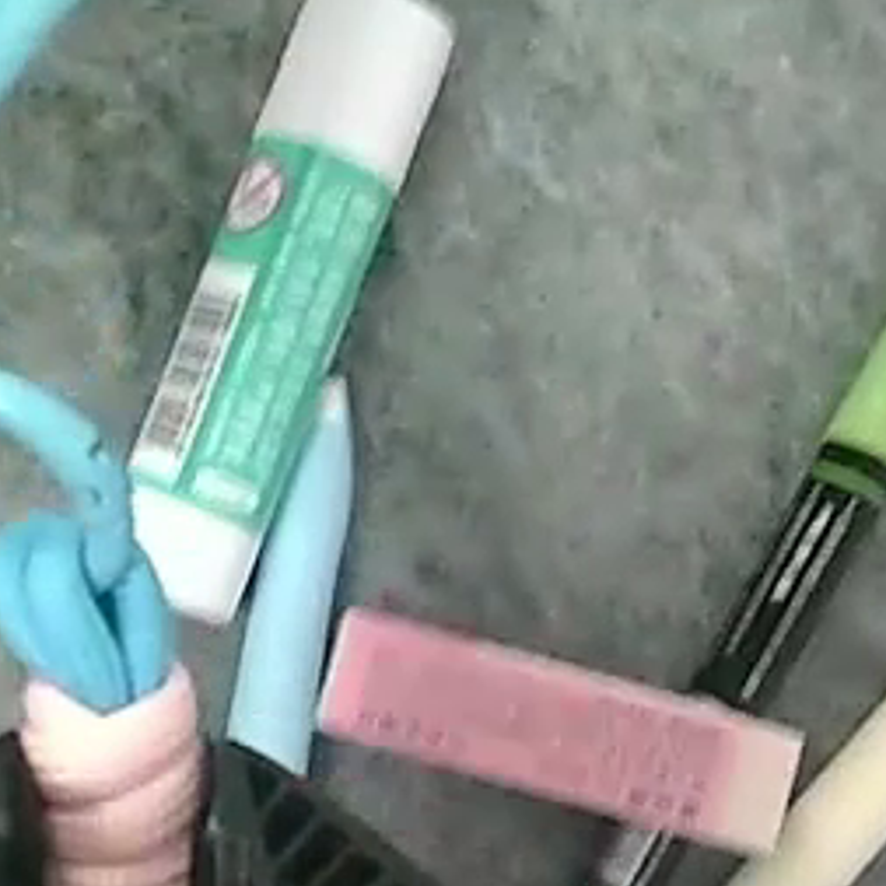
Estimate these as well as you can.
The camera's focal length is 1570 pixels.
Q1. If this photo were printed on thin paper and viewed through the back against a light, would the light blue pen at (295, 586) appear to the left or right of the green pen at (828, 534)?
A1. right

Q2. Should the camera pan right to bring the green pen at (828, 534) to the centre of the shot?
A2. yes

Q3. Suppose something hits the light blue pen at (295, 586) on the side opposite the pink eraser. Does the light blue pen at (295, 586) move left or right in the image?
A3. right

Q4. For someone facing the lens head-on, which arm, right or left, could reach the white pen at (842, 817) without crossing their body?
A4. left

